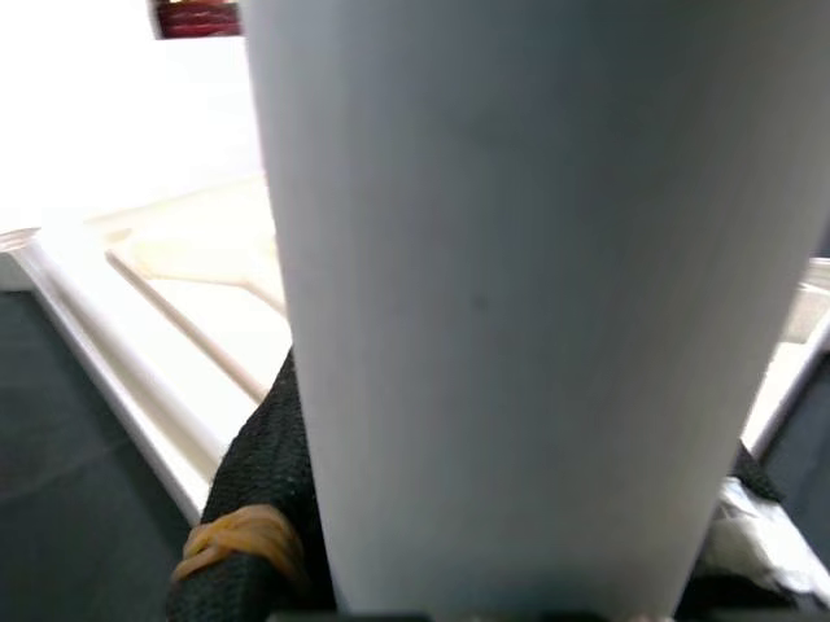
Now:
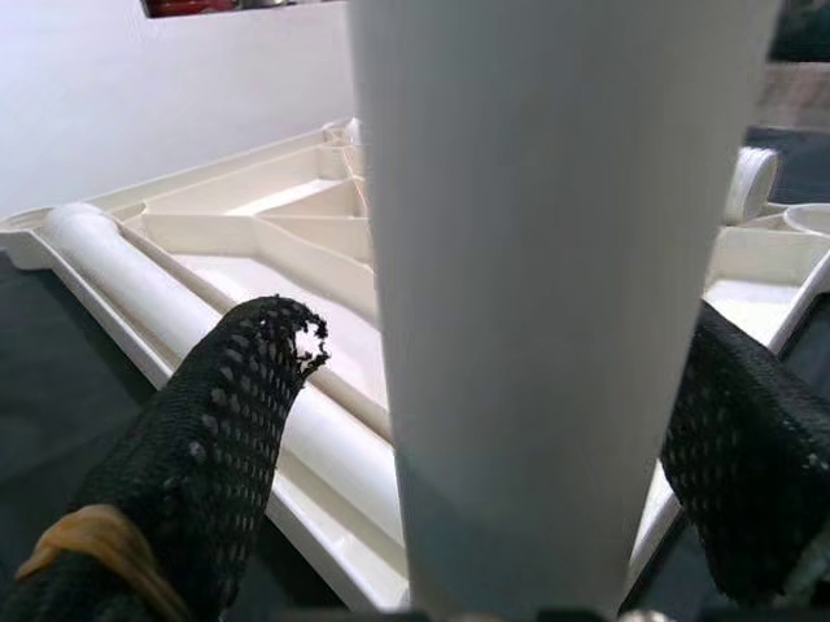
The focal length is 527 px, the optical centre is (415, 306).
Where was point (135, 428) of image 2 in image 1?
on the gripper
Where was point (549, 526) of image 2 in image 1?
out of view
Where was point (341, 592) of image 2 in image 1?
out of view
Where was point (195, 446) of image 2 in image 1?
on the gripper
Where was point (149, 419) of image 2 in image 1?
on the gripper
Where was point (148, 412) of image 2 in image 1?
on the gripper
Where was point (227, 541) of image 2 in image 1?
on the gripper
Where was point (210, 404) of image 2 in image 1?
on the gripper
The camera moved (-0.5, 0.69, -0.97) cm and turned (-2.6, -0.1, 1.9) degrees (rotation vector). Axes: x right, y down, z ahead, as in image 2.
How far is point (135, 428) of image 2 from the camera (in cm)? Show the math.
Same point in image 1: it moves with the camera, so can't triangulate
Depth ≈ 6.2 cm
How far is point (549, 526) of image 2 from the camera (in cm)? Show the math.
Same point in image 1: out of view, so can't triangulate
Depth ≈ 6.5 cm
